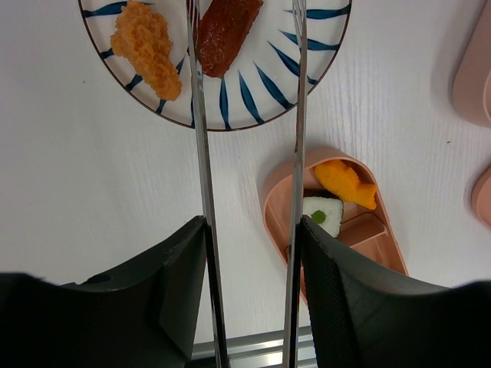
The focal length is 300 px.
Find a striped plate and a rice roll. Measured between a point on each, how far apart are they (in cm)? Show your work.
Striped plate: at (256, 91), depth ≈ 25.3 cm
Rice roll: at (323, 210), depth ≈ 27.5 cm
Gap across the image ≈ 12.0 cm
Depth gap = 27.5 − 25.3 = 2.2 cm
Distance = √(gap across the image² + depth gap²) = √(12.0² + 2.2²) = 12.2 cm
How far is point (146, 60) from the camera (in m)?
0.21
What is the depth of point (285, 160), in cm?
28.4
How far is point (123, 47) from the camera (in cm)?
21.0
